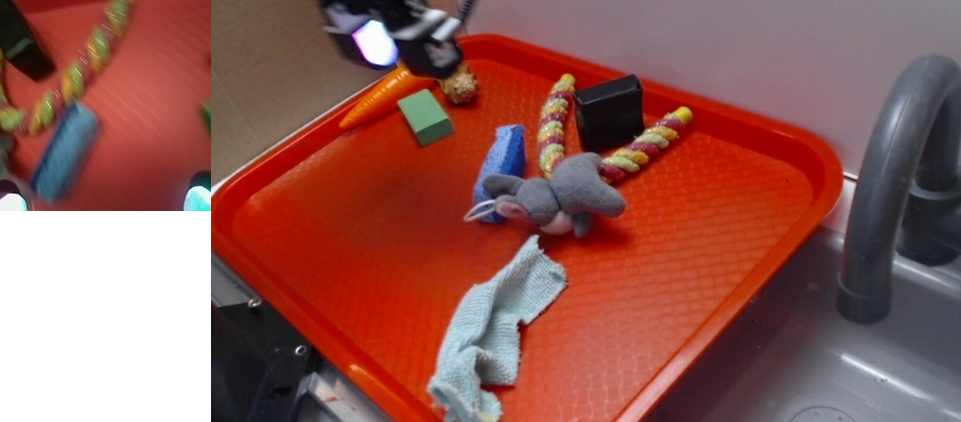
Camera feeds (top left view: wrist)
Pixel [0, 130] — depth? Round it.
=> Approx. 18 centimeters
What's the depth of pixel [206, 136] in this frame? Round it.
=> Approx. 17 centimeters
At what distance from the camera does pixel [125, 136] appear? Round it.
=> Approx. 17 centimeters
How far away from the viewer does pixel [177, 149] sit? Round it.
=> Approx. 17 centimeters
